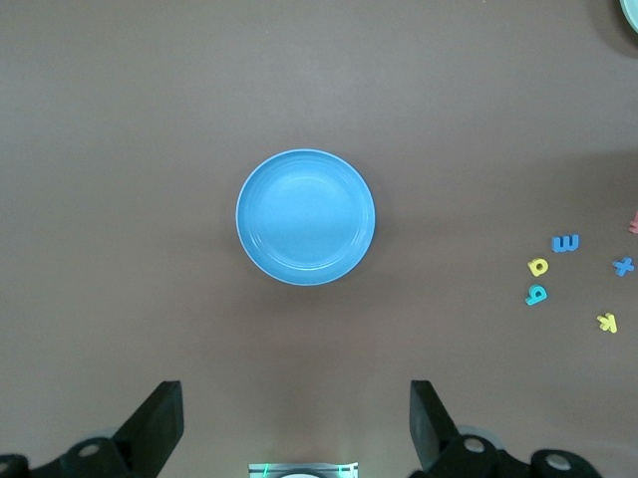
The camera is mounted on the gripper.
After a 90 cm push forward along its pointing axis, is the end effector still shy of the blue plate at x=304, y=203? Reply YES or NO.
NO
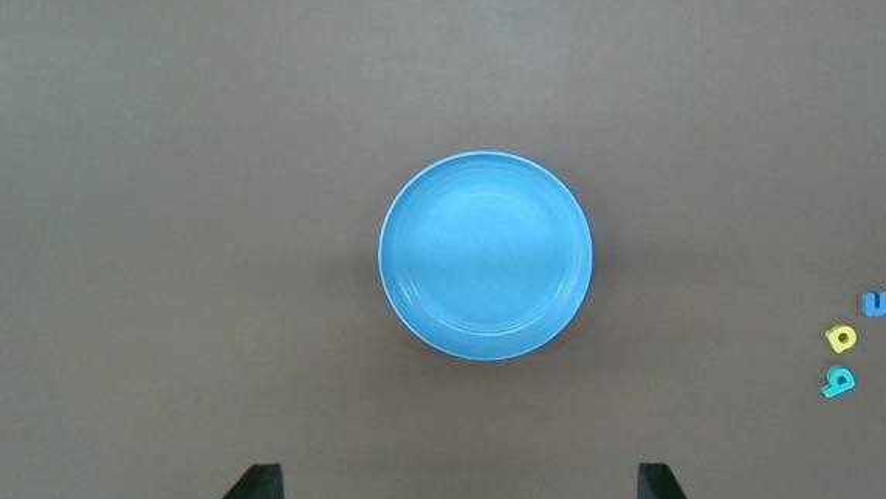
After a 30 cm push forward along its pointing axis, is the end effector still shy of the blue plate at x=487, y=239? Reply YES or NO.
YES
